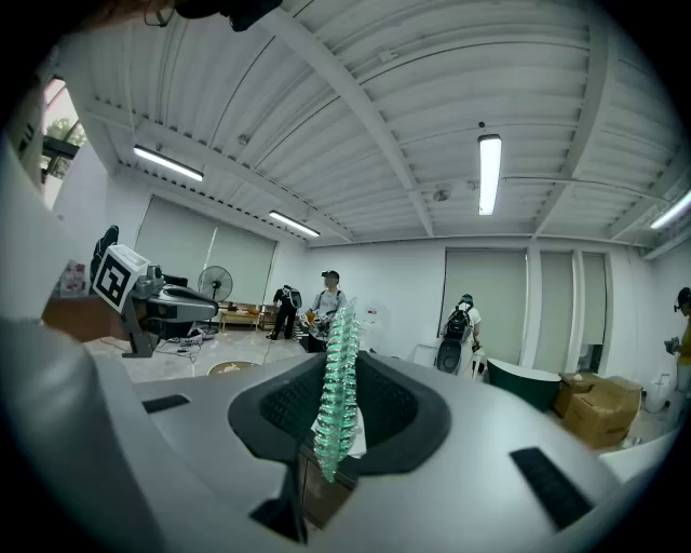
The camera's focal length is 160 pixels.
**Question:** What's the distance between the spot at (377, 339) and the spot at (398, 328)? (in feet)
**Answer:** about 1.6 ft

**Question:** Is the spot at (360, 202) farther from the camera than the spot at (200, 270), or is it the other way around?
**Answer:** the spot at (200, 270)

**Question:** Camera distance of the spot at (466, 214)? (in feet)
**Answer:** about 7.3 ft

**Question:** How far does the camera sit from the spot at (215, 184)? (in feet)
**Answer:** about 7.9 ft

**Question:** Depth estimate for the spot at (431, 295), please. (in feet)
**Answer:** about 9.5 ft

**Question:** depth from camera for the spot at (377, 339)
(in feet)
**Answer:** about 10.5 ft

**Question:** Estimate how far from the lens the spot at (398, 328) is. (in feet)
**Answer:** about 10.1 ft

